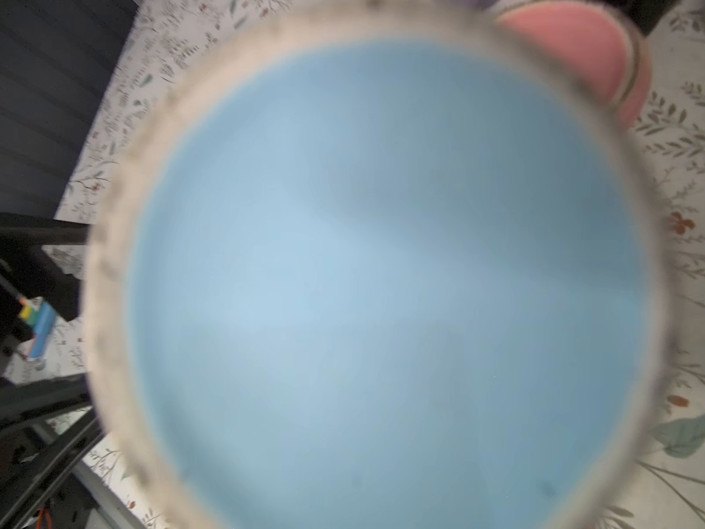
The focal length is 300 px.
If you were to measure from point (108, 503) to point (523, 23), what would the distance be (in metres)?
0.522

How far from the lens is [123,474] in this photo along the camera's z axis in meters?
0.315

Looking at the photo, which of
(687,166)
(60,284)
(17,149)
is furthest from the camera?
(17,149)

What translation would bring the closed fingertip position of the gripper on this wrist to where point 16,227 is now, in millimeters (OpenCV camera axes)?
(-170, -67, 50)

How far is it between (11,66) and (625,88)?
78.3cm

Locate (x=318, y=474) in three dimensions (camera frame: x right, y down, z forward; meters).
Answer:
(-0.008, 0.045, 0.068)

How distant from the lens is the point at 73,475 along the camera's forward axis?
338mm

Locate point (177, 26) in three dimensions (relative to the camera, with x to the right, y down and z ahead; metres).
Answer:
(-0.290, -0.370, 0.468)

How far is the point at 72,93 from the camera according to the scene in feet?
1.728

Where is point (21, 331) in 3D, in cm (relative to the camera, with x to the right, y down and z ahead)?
(-19.9, 3.8, 16.7)

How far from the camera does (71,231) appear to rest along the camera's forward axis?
0.154m

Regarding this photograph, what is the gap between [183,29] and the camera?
459 millimetres

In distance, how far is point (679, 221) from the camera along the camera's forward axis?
20.3 cm

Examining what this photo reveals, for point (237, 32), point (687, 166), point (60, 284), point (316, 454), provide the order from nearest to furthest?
point (316, 454), point (60, 284), point (687, 166), point (237, 32)

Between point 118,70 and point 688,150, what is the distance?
29.90 inches

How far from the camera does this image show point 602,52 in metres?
0.127

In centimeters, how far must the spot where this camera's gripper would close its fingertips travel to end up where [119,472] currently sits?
37.4

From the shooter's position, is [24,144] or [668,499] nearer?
[668,499]

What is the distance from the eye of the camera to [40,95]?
0.487 m

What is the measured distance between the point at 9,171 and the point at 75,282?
53.6 centimetres

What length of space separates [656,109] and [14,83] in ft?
2.738

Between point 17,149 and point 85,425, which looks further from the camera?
point 17,149

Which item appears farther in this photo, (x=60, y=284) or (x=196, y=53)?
(x=196, y=53)

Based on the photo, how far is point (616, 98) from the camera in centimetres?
12.1

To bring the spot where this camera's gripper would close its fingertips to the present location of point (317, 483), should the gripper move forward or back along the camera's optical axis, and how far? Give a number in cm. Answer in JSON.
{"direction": "back", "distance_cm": 3.0}

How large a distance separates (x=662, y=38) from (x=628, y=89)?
186 mm

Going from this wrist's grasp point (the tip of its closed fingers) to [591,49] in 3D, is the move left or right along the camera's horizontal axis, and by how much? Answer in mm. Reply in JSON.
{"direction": "right", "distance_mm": 107}
